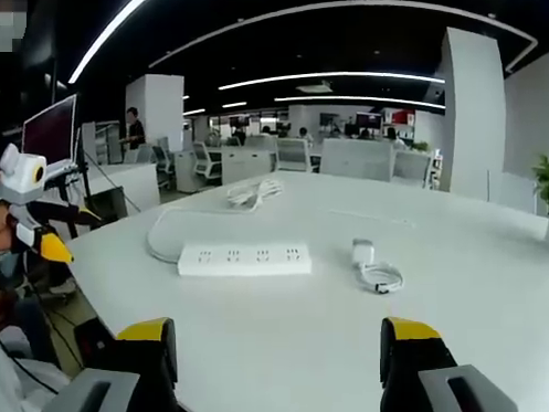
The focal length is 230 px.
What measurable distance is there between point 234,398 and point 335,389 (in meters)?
0.089

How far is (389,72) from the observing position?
3834 mm

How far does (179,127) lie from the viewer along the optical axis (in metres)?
4.482

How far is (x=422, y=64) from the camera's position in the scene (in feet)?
10.332

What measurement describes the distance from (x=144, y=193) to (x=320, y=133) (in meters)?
4.121

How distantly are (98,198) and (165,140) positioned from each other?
2.690 meters

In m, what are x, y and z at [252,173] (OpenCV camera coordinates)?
(-0.297, -0.434, 3.130)

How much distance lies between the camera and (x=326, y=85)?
4.663 meters

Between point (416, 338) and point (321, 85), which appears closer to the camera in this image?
point (416, 338)

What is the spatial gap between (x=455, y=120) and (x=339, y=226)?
2.515 meters

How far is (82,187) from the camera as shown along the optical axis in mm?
1406

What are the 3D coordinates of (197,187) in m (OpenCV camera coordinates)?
(-1.307, -0.329, 3.809)

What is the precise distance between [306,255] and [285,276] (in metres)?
0.045

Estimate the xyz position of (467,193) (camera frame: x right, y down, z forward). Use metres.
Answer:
(2.209, -0.186, 2.004)

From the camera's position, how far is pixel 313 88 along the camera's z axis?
4772 millimetres

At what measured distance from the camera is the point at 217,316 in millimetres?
253

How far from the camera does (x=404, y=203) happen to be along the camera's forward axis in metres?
0.712

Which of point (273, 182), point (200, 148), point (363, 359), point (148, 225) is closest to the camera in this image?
point (363, 359)

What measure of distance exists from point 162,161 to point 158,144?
0.390 m

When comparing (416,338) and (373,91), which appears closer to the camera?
(416,338)

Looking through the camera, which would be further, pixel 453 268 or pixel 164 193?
pixel 164 193

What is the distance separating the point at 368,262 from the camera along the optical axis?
13.54 inches

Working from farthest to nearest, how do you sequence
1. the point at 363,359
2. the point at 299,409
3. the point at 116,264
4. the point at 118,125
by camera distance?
the point at 118,125
the point at 116,264
the point at 363,359
the point at 299,409
